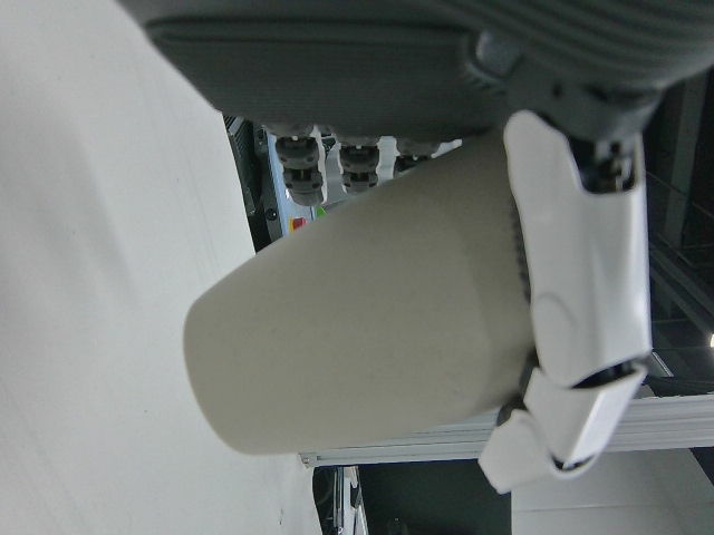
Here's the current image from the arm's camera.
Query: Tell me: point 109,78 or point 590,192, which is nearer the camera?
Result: Point 590,192
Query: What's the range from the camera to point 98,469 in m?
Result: 0.293m
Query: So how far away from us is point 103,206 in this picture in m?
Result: 0.319m
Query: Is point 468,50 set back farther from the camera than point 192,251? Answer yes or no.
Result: No
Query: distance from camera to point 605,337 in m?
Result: 0.081m
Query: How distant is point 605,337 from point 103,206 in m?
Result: 0.313m
